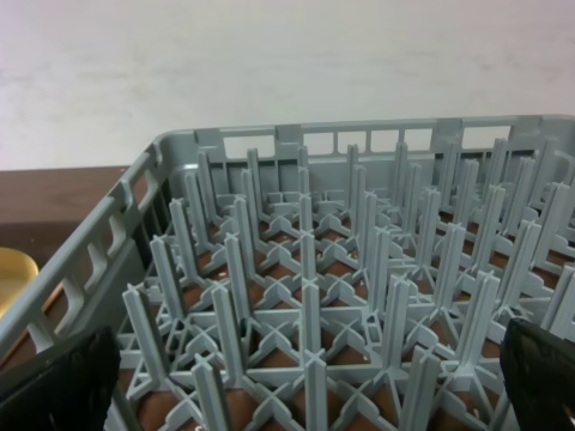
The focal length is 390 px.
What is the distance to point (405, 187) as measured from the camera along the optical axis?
0.45 m

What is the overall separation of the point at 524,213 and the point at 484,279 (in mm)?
267

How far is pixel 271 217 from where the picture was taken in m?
0.44

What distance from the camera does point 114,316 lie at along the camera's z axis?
297 millimetres

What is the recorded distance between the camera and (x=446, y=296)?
0.30 m

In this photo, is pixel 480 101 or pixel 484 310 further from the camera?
pixel 480 101

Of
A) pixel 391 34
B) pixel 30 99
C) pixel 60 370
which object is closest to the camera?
pixel 60 370

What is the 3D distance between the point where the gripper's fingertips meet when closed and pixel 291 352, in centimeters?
19.6

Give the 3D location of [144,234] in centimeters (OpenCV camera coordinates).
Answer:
(-13.3, 1.7, 36.6)

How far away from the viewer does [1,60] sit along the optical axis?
1.837 feet

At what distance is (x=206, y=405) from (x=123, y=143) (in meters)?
0.51

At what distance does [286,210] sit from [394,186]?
0.429 feet

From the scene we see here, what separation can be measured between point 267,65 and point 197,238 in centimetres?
28.2

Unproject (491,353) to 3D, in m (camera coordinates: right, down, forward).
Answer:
(0.149, 0.101, 0.276)

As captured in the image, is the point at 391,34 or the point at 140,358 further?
the point at 391,34

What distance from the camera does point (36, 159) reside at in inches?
25.12

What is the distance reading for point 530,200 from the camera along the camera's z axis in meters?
0.47

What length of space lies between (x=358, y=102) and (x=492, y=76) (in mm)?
194

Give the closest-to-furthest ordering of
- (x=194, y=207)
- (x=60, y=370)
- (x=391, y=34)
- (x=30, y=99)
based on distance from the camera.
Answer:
(x=60, y=370) < (x=194, y=207) < (x=391, y=34) < (x=30, y=99)

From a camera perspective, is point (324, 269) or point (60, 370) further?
point (324, 269)

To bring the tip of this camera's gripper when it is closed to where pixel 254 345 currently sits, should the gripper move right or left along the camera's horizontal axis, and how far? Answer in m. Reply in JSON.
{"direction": "left", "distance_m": 0.028}

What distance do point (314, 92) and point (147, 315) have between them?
416mm

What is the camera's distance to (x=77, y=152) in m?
0.63

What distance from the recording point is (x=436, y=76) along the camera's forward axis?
1.785 feet

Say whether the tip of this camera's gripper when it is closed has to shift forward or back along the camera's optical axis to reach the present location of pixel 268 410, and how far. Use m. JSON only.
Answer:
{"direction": "forward", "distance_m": 0.148}

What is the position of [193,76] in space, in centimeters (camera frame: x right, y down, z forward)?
(-13.4, -20.0, 55.9)

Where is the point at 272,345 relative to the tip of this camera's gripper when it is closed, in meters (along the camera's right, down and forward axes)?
(-0.014, 0.062, 0.195)
